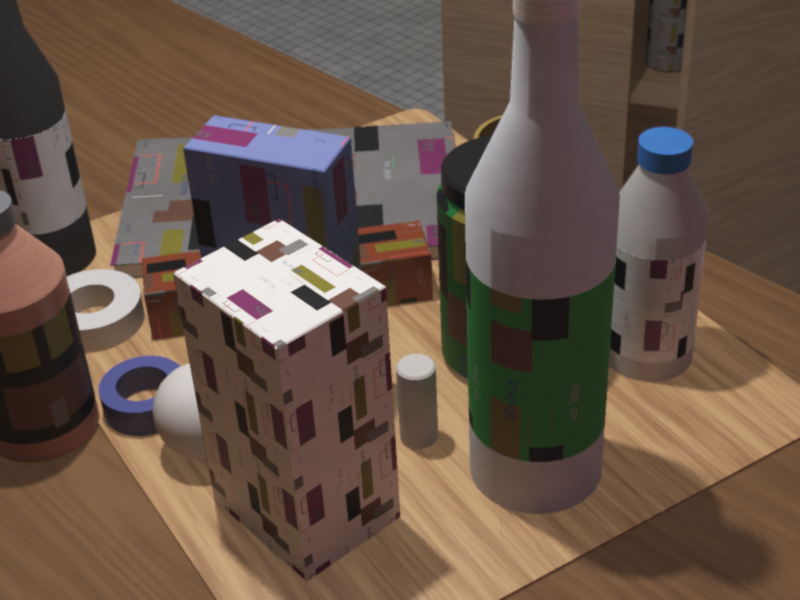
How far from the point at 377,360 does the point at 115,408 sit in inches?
8.22

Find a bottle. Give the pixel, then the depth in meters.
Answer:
(658, 261), 0.775 meters

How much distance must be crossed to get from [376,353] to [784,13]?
1.217m

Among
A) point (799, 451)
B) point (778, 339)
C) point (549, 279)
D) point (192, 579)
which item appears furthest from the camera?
point (778, 339)

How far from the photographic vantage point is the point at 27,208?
2.968 feet

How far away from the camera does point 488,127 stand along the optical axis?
3.081ft

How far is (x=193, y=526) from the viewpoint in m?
0.751

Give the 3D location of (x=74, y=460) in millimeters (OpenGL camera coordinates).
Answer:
(-193, -95, -801)

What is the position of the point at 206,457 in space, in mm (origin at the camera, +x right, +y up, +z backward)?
(-111, -91, -775)

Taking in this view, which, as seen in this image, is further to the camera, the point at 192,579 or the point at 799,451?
the point at 799,451

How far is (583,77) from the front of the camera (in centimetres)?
197.0

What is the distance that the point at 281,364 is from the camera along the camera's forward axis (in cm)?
62.4

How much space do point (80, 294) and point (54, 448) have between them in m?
0.144

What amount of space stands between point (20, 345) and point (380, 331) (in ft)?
0.711

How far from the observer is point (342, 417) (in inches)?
26.51

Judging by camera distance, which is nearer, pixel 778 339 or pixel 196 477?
pixel 196 477

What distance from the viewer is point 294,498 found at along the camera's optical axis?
0.678 metres

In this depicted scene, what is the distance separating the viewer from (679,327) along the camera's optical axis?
808 mm
